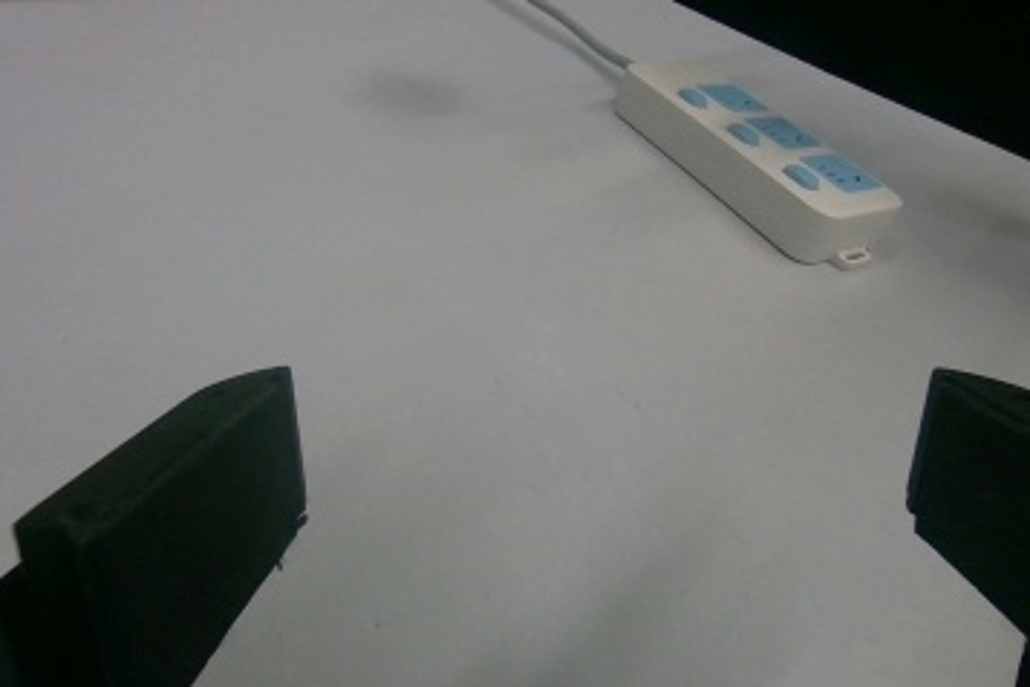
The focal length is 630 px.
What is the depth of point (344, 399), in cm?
19.0
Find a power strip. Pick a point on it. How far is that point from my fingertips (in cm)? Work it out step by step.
Where the fingertips would meet: at (601, 388), depth ~ 11.4 cm
Power strip: at (817, 206), depth ~ 29.1 cm
Forward = object depth - fingertip depth = 29.1 - 11.4 = 17.7 cm
Right of the fingertips ~ 11.6 cm
Down from the fingertips ~ -7.3 cm
Straight-line distance = sqrt(forward**2 + right**2 + down**2) = sqrt(17.7**2 + 11.6**2 + (-7.3)**2) = 22.4 cm
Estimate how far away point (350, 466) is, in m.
0.174
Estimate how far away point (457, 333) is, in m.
0.221
